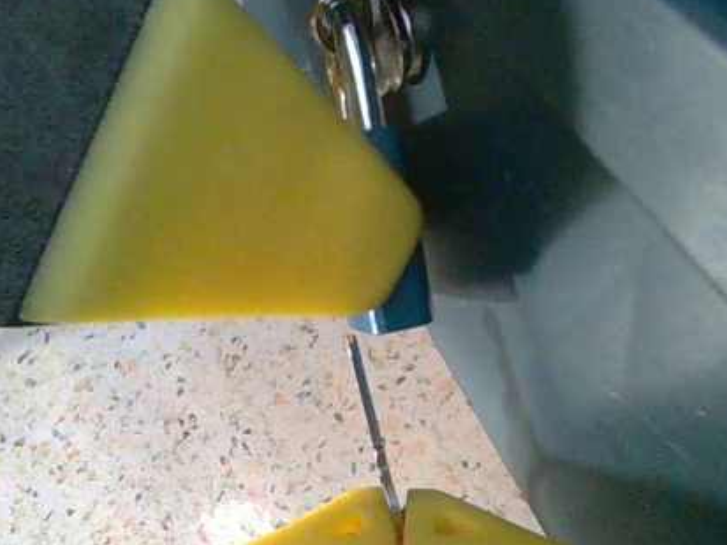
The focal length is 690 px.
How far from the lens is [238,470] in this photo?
182 millimetres

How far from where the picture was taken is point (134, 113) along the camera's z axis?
0.061m

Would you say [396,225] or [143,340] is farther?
[143,340]

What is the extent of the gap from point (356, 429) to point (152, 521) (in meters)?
0.063

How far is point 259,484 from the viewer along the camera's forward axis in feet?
0.584

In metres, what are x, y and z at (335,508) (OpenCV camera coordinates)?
(-0.003, 0.029, 0.084)

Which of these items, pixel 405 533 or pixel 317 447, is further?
pixel 317 447

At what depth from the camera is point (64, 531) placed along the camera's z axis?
196 millimetres

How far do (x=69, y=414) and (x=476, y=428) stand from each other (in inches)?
5.03

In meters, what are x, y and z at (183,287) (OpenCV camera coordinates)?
(-0.018, 0.001, 0.069)

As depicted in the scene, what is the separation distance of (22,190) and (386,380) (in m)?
0.125

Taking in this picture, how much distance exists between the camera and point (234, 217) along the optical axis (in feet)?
0.224

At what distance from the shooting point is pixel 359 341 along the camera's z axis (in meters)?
0.184

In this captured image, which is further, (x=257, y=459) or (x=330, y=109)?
(x=257, y=459)

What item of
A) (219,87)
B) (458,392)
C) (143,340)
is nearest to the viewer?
(219,87)

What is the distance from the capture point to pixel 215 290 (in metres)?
0.071

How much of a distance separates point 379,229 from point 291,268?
0.44 inches

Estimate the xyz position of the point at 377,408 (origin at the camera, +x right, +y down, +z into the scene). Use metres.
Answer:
(0.004, 0.034, 0.173)

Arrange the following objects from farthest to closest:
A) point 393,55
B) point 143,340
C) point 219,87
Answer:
point 143,340 > point 393,55 > point 219,87

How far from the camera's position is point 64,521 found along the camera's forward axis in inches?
7.79

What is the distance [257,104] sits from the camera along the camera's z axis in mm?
65

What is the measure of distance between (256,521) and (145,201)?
5.14 inches
